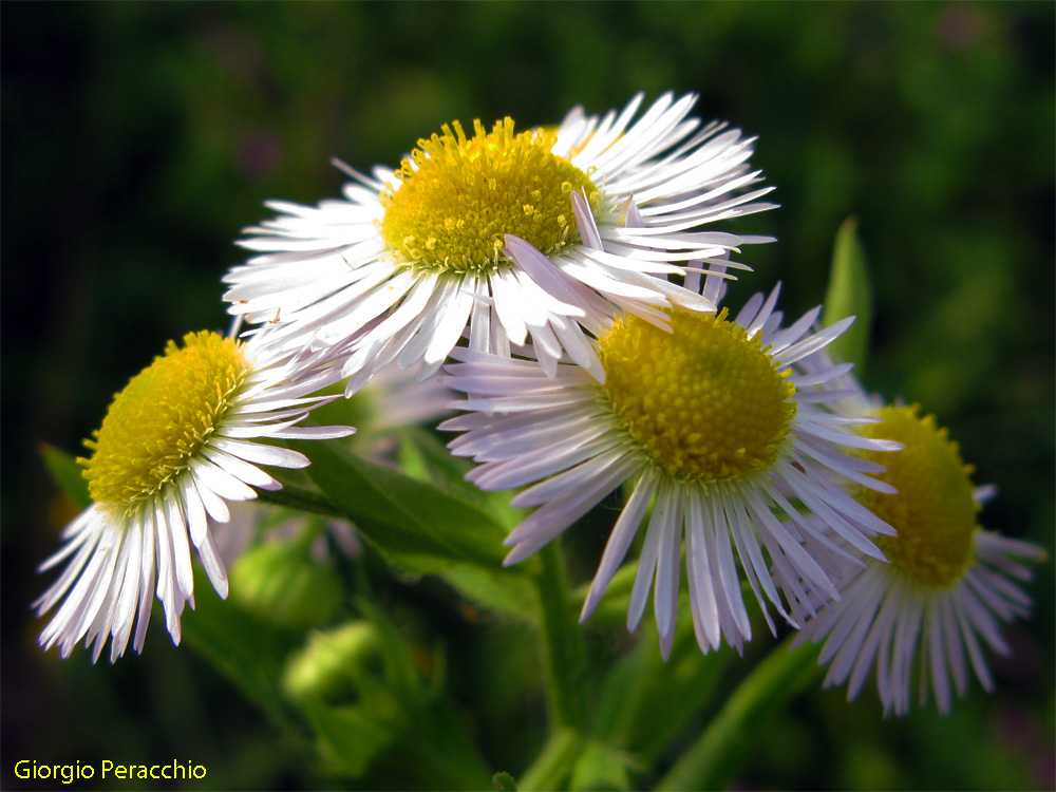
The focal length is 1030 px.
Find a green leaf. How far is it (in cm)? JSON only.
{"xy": [406, 513], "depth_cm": 3.4}
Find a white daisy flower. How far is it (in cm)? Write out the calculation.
Pixel: (503, 238)
Edges: (228, 301), (756, 178)
Apparent size = √((756 - 228)² + (301 - 178)²) = 542 px
True size ≈ 1.9 cm
Depth = focal length × true size / apparent size = 1030 × 1.9 / 542 = 3.6 cm
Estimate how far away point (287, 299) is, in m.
0.04
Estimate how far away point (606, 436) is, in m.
0.03
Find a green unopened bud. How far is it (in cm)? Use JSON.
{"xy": [285, 586], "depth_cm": 4.7}
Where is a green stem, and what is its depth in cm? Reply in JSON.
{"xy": [560, 643], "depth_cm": 3.9}
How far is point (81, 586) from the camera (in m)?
0.03
